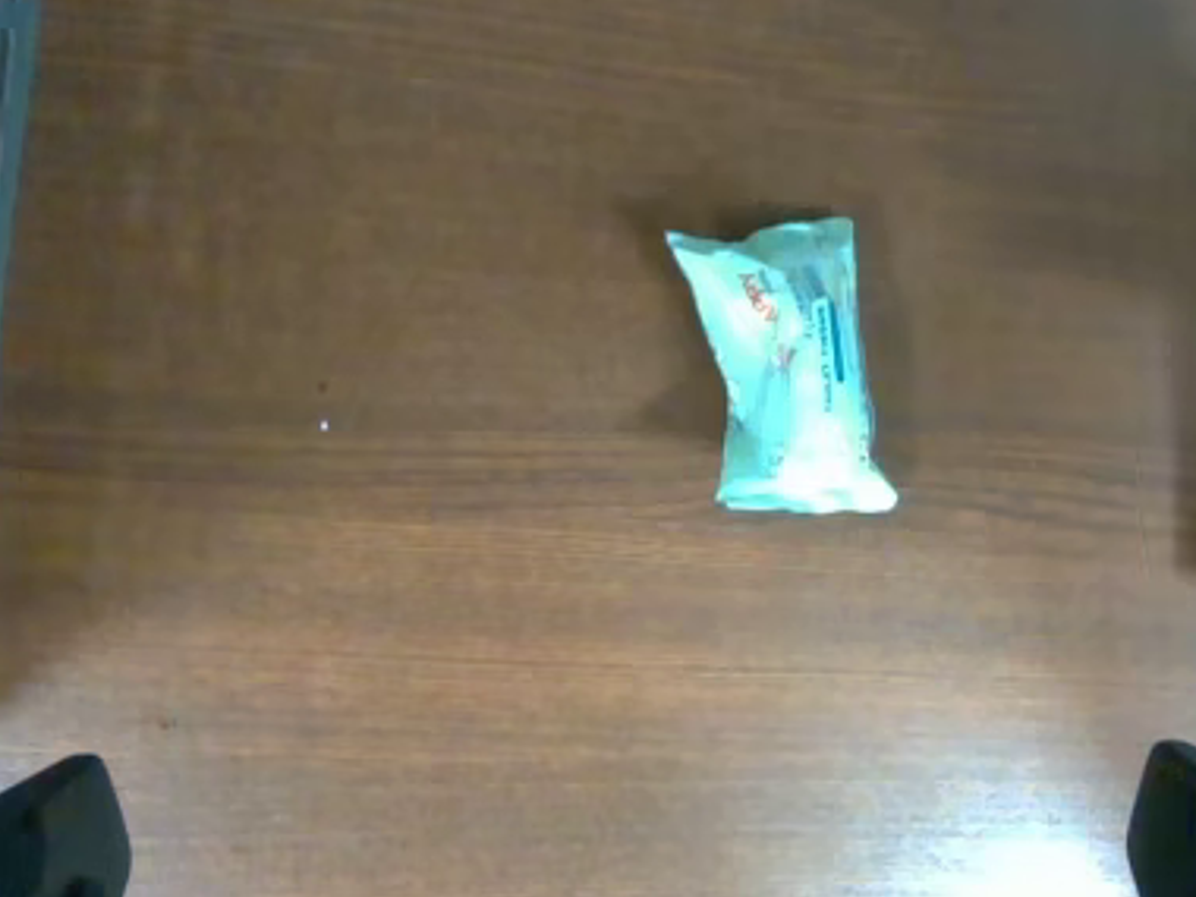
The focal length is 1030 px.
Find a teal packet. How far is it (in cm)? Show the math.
Location: (775, 281)
Endpoints: (761, 232), (804, 512)
Span in the image = sqrt((804 - 761)^2 + (512 - 232)^2) = 283 px
True span: about 11.4 cm
Distance from the camera = focal length * true span / span in the image = 1030 * 11.4 / 283 = 41.5 cm
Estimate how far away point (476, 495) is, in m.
0.42
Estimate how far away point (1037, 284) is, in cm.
45.9
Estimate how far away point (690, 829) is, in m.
0.43
